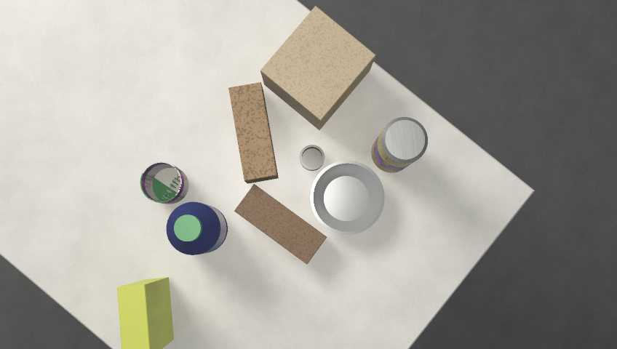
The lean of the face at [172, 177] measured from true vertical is 90°.
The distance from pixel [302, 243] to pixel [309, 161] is 112 mm.
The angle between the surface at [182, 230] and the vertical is 90°.
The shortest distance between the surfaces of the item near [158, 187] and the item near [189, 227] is 15 mm.
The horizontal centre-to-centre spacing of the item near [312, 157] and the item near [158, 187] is 188 mm.
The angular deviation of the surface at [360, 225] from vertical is 28°.
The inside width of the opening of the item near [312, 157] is 27 mm.
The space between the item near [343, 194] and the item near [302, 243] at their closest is 8 mm.
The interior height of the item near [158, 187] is 59 mm.
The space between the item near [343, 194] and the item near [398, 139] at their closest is 11 mm.
